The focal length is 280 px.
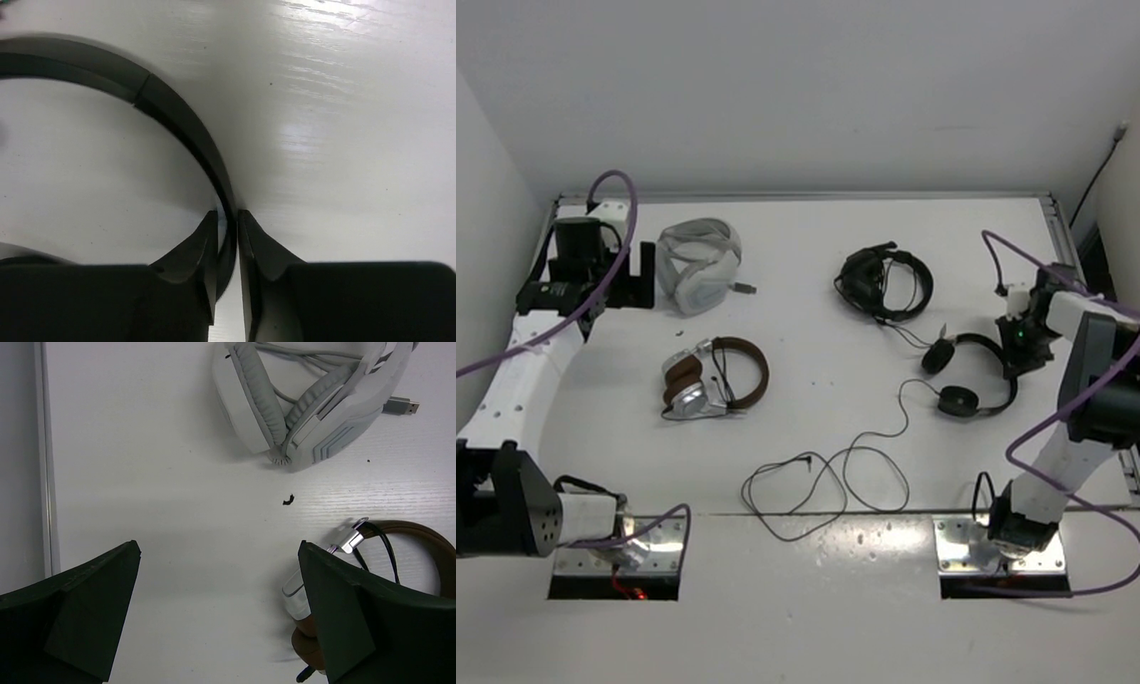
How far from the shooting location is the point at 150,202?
0.144 m

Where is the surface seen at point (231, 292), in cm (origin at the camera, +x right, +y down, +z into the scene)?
(-0.1, 7.9, 18.8)

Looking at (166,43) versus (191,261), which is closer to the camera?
(191,261)

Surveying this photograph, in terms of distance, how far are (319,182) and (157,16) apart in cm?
9.8

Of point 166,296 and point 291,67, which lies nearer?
point 166,296

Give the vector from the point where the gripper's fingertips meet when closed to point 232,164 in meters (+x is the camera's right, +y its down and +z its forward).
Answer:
(0.002, -0.026, -0.019)

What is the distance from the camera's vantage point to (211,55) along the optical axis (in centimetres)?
10.3

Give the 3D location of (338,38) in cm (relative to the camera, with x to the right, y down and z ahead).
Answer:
(3.8, -4.9, 9.9)

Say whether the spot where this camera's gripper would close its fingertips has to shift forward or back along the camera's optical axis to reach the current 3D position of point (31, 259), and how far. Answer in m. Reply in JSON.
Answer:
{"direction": "forward", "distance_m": 0.019}

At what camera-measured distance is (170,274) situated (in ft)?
0.226

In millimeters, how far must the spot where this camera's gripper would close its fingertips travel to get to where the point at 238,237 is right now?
13

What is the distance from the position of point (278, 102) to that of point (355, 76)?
30mm

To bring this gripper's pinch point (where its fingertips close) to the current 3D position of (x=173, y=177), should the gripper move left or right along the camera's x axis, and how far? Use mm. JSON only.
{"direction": "left", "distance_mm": 26}

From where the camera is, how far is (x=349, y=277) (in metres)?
0.033

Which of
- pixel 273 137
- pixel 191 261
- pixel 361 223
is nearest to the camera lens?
pixel 191 261

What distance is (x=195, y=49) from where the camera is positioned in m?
0.102

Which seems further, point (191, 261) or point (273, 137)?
point (273, 137)

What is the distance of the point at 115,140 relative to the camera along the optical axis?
0.403 ft

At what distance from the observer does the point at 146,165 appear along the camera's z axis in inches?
5.15

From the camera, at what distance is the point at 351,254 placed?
6.54 inches

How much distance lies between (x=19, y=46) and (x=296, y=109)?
0.102 meters

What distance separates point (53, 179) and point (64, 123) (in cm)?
3.4

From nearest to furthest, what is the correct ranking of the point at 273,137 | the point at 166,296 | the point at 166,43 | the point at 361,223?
1. the point at 166,296
2. the point at 166,43
3. the point at 273,137
4. the point at 361,223

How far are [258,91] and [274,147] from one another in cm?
2.7

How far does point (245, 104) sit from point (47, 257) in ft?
0.501

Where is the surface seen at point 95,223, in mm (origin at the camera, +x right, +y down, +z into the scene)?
(-76, 27, 153)

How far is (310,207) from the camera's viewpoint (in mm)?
145
